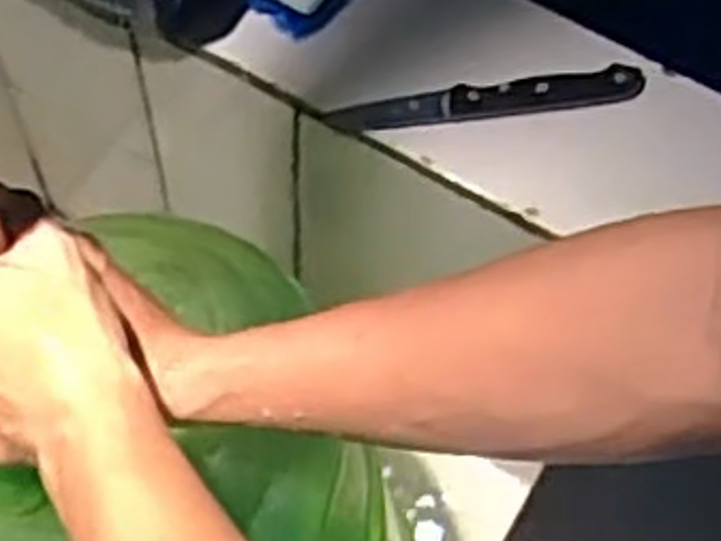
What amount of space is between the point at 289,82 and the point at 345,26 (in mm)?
46

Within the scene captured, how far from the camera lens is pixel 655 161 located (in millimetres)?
766

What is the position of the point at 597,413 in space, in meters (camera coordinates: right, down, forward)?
(0.085, 0.051, 0.479)

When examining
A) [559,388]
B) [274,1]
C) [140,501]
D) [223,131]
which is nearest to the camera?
[140,501]

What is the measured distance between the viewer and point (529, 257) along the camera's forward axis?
19.72 inches

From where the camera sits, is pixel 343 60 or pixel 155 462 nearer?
pixel 155 462

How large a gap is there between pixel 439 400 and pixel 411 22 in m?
0.334

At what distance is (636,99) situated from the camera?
0.760 m

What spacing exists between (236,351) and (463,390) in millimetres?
102

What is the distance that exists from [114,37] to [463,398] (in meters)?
0.414

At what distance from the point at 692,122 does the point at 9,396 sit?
0.440 meters

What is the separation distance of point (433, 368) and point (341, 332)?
4.8 centimetres

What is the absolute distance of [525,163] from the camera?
75.7 centimetres

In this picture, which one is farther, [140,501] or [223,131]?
[223,131]

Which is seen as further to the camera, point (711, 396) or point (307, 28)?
point (307, 28)

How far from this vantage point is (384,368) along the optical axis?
0.513m

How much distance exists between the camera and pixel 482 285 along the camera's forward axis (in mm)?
510

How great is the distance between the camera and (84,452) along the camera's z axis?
1.485ft

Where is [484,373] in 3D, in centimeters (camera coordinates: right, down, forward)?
(4.6, 3.8, 49.2)

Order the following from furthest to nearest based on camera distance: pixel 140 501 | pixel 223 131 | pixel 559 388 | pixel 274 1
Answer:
pixel 223 131 > pixel 274 1 > pixel 559 388 > pixel 140 501

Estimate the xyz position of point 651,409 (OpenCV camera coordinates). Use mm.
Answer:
(103, 49, 468)

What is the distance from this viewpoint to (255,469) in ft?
1.986

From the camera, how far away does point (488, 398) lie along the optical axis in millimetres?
495
